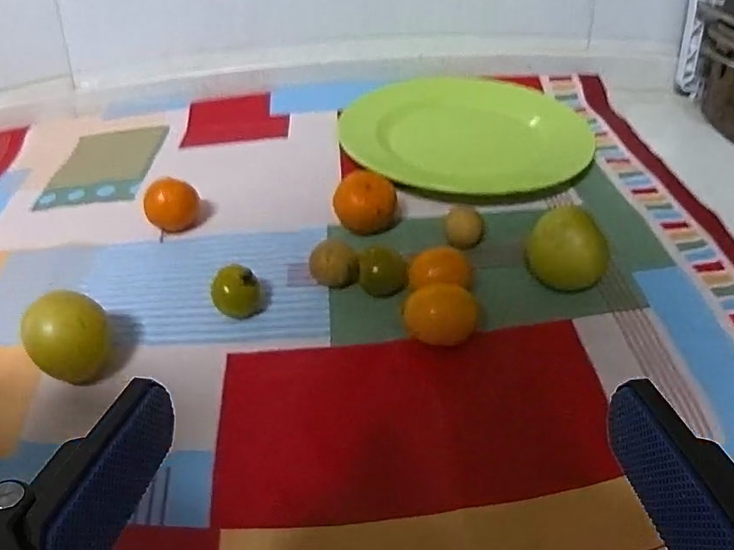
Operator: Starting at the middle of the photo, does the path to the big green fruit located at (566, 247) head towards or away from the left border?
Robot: away from
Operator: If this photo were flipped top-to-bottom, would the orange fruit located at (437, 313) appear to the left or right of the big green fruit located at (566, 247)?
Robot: left
